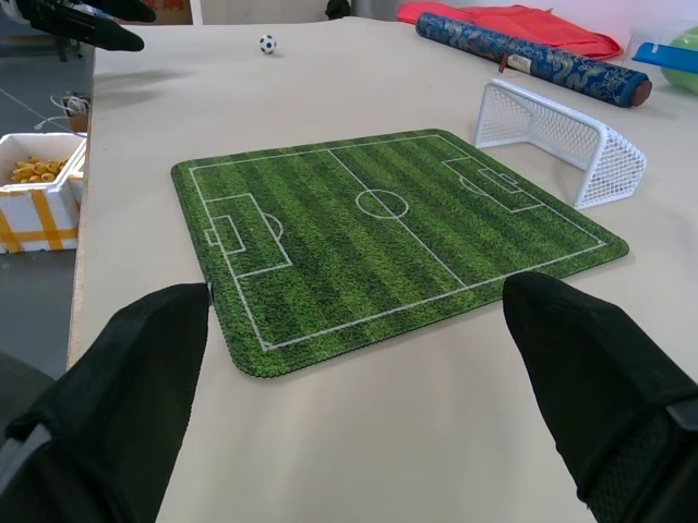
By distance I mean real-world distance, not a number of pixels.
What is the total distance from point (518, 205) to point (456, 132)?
124 mm

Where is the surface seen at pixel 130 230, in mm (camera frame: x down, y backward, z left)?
(-15, -233, 117)

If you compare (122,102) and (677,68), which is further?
(677,68)

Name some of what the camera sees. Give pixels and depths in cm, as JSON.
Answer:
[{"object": "mat", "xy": [383, 234], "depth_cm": 24.2}]

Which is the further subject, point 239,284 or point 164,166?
point 164,166

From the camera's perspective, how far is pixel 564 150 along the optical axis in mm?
341

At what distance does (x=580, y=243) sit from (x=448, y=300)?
0.102m

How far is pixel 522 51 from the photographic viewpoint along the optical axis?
552 millimetres

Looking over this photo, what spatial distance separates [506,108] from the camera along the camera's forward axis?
0.348 metres

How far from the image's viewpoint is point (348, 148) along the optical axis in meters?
0.331

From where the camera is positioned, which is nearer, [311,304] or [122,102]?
[311,304]

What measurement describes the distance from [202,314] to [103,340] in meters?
0.029

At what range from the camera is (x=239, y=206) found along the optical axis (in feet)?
0.841

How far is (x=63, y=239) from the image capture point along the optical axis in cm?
129.9

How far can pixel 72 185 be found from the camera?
49.82 inches

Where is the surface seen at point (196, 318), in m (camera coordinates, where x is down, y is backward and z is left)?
(0.014, -0.095, 0.033)

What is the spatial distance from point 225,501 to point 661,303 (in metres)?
0.211

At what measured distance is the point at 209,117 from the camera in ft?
1.214
